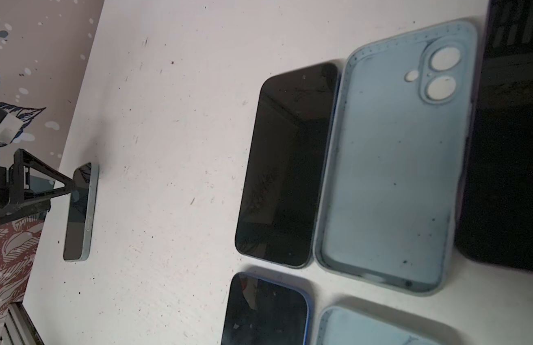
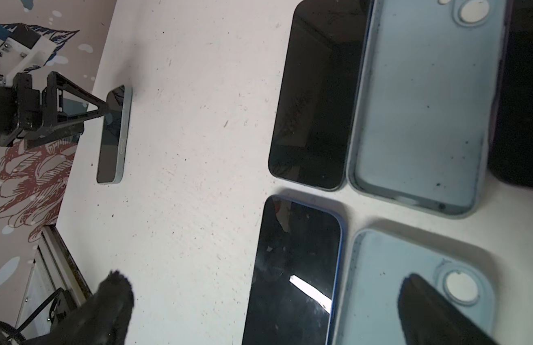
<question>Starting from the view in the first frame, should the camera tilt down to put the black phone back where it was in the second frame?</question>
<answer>Yes</answer>
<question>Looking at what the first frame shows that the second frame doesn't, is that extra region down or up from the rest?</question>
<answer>Up</answer>
